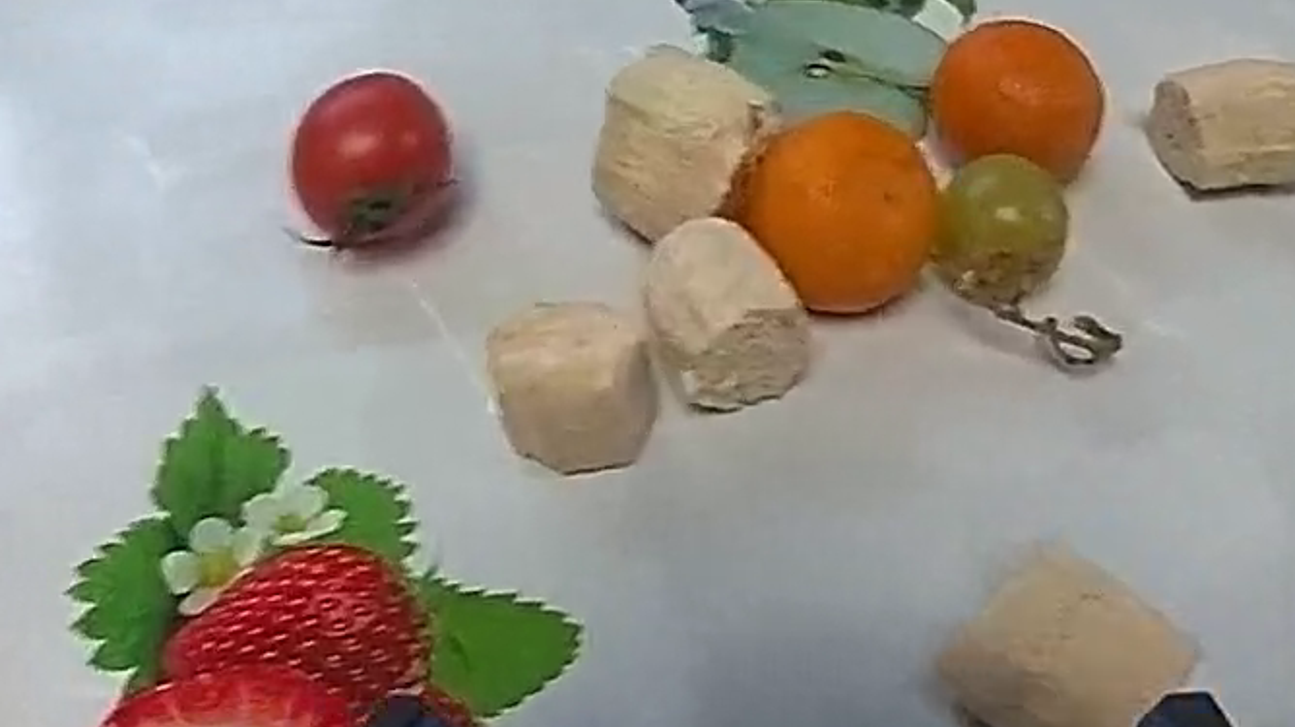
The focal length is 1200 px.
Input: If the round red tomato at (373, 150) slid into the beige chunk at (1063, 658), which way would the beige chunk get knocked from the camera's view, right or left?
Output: Right
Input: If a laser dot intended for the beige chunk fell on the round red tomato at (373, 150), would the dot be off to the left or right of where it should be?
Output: Left
